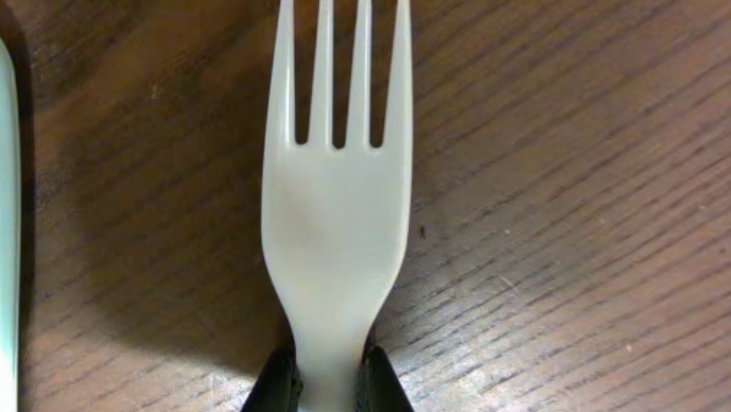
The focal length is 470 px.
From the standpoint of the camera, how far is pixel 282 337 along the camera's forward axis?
9.3 cm

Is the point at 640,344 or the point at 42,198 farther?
the point at 640,344

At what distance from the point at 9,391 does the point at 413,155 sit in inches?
3.63

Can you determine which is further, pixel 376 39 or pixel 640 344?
pixel 640 344

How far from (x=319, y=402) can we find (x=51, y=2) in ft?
0.282

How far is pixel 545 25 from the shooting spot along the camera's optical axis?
0.265ft

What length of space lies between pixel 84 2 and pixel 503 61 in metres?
0.069

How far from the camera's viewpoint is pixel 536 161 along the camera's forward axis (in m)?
0.088

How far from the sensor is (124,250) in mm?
84

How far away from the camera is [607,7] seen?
81 mm

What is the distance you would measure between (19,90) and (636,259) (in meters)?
0.117

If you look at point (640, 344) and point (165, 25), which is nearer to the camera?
point (165, 25)

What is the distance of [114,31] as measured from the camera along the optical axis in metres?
0.073

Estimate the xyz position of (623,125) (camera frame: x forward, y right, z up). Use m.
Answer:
(0.087, 0.046, 0.014)

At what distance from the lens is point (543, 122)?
8.6 cm

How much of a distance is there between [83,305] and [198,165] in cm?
3.7

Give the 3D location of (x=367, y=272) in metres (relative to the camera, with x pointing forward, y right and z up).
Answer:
(0.086, 0.000, -0.012)

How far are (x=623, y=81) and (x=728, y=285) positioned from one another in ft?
0.161

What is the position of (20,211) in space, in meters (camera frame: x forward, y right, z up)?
(0.080, -0.063, -0.001)

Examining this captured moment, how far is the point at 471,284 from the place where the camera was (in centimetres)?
9.4

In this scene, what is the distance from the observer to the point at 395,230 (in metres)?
0.085
